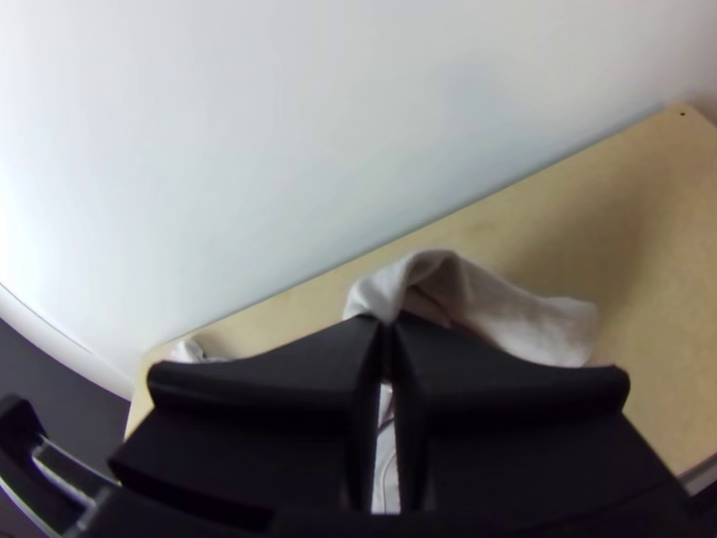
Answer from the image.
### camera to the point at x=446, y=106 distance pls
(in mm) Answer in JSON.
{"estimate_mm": 323}

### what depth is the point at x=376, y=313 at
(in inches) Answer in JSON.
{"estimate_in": 3.9}

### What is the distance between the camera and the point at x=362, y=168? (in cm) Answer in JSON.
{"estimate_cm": 38.4}

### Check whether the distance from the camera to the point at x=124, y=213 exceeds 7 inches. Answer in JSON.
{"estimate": true}

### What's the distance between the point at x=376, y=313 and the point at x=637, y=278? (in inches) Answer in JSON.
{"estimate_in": 9.7}

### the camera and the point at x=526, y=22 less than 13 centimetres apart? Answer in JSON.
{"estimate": false}

